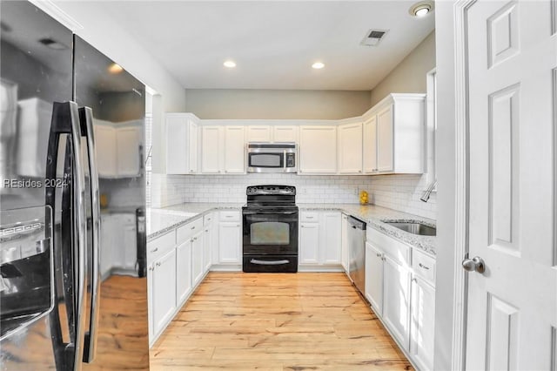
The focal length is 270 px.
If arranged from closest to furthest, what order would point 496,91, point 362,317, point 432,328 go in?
point 496,91 → point 432,328 → point 362,317

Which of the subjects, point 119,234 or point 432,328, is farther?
point 432,328

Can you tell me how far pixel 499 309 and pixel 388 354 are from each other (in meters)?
1.30

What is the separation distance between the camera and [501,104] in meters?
0.97

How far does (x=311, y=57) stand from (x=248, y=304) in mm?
2863

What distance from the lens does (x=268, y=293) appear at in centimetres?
305

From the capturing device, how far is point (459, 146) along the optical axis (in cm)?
116

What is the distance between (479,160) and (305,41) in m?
2.28

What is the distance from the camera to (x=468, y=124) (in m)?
1.14

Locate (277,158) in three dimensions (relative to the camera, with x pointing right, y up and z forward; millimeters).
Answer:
(-19, 405, 3947)

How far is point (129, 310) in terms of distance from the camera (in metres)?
1.14

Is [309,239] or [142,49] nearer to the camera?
[142,49]

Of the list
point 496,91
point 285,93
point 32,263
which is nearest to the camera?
point 32,263

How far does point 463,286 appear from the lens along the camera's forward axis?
1.15 m

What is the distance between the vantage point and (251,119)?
13.5 ft

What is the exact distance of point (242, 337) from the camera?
2.19 metres

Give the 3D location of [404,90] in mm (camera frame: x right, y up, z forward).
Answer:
(1509, 1144, 3207)

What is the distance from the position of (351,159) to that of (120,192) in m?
3.28

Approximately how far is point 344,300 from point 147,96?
3.37 metres

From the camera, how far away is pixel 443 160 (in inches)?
50.8

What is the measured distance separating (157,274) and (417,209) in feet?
8.45

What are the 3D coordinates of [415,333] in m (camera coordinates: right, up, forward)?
(0.89, -0.97, 1.74)

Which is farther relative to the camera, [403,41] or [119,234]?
[403,41]
